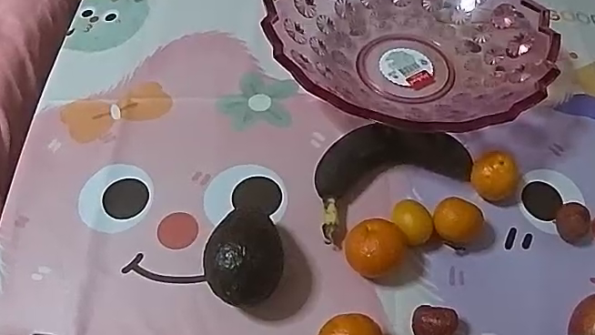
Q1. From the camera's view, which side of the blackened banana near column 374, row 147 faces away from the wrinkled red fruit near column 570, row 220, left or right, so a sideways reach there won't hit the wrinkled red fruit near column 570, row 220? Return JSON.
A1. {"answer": "left"}

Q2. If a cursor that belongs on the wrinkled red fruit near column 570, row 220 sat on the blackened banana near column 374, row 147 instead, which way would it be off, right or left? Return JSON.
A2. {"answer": "left"}

